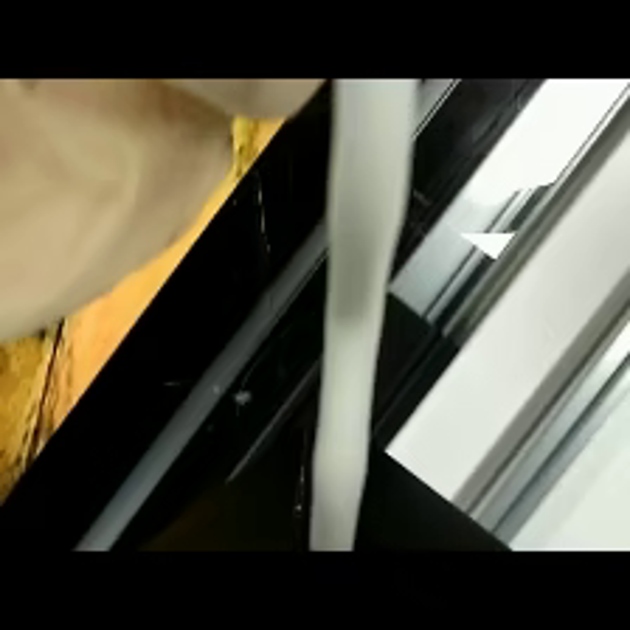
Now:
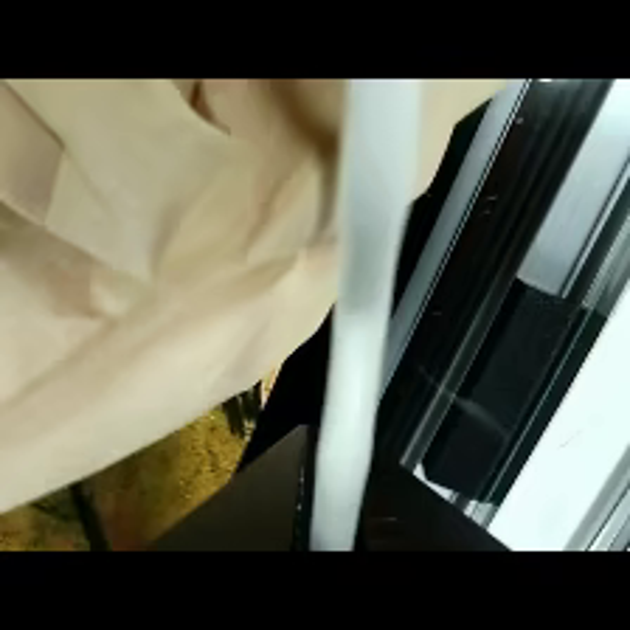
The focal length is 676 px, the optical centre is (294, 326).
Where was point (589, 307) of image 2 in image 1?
[438, 337]
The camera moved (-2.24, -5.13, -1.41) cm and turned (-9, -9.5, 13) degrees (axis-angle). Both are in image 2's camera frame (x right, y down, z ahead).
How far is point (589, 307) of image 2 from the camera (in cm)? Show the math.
Same point in image 1: (438, 337)
Lens distortion: small
With the camera's turn undone = (438, 337) rotated by (9, 9.5, -13) degrees = (549, 180)
Shift in y = 180 − 307 = -127 px
Pixels from centre = 180 − 326 = -146 px
Depth = (focal length × move down − pixels from centre × move ahead) ÷ shift = (676 × (-5.13) − (-146) × (-1.41)) ÷ (-127) = (-3467.88 − 205.86) ÷ (-127) = -3673.74 ÷ (-127) = 28.9 cm
